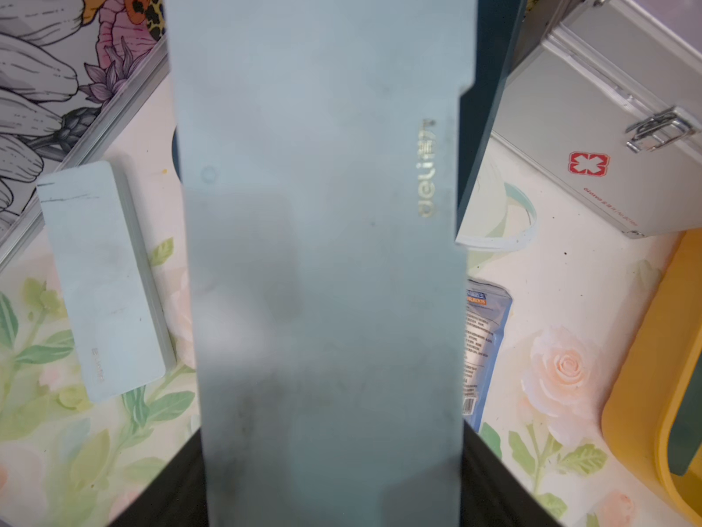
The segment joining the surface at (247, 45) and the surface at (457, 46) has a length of 4.4 centimetres.
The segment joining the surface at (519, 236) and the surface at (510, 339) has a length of 11.1 centimetres.
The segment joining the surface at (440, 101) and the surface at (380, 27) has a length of 1.9 centimetres.
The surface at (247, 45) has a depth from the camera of 6.0 centimetres.
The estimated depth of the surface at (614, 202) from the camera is 34.6 centimetres.
